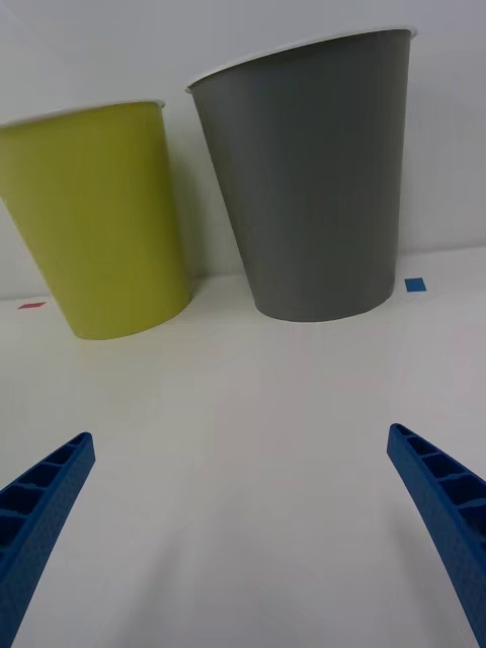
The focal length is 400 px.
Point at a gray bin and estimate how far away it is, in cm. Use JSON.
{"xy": [314, 191], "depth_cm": 33.3}
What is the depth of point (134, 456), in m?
0.27
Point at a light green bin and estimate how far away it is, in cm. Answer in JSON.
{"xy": [105, 223], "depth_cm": 39.5}
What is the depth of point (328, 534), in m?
0.19
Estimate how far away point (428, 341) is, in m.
0.33
